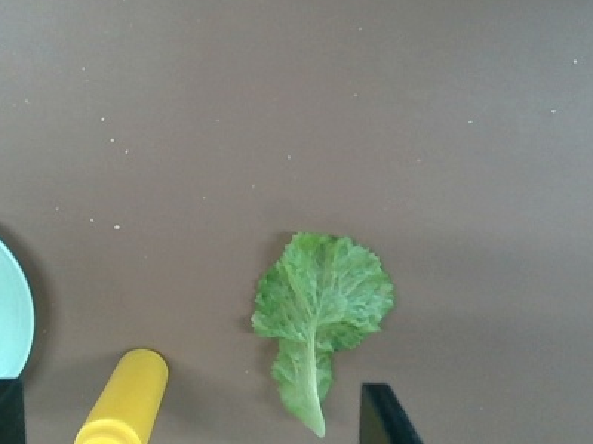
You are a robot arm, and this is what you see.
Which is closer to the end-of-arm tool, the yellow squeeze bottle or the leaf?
the yellow squeeze bottle
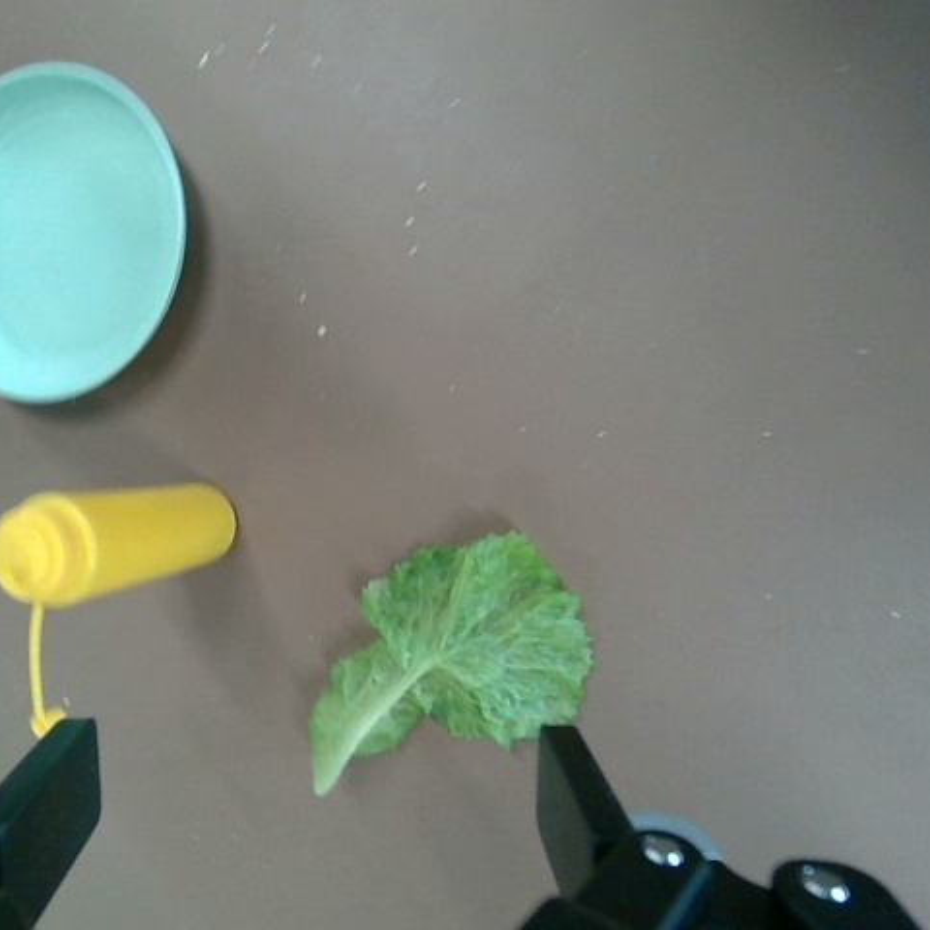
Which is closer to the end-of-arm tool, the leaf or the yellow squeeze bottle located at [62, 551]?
the yellow squeeze bottle
